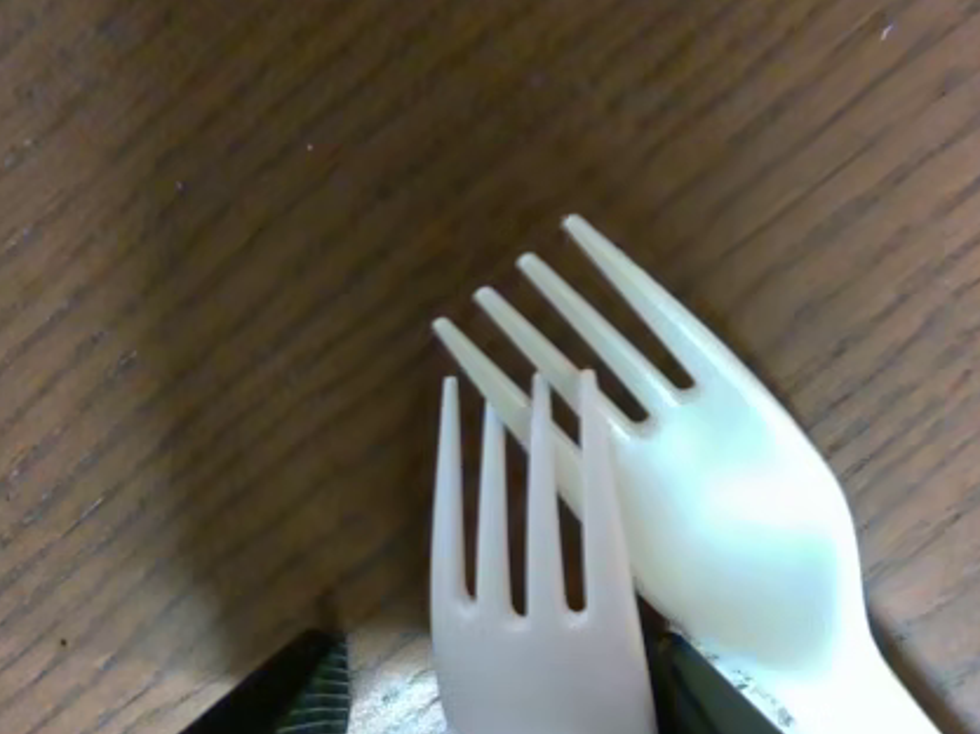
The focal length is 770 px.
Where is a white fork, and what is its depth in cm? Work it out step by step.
Position in the image: (544, 683)
Opposite edges: (433, 625), (632, 593)
Span in pixels = sqrt((632 - 433)**2 + (625 - 593)**2) = 202 px
Physical span ~ 2.3 cm
Depth = focal length * physical span / span in pixels = 770 * 2.3 / 202 = 8.8 cm
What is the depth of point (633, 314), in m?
0.081
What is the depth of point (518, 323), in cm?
8.3
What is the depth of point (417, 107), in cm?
7.8
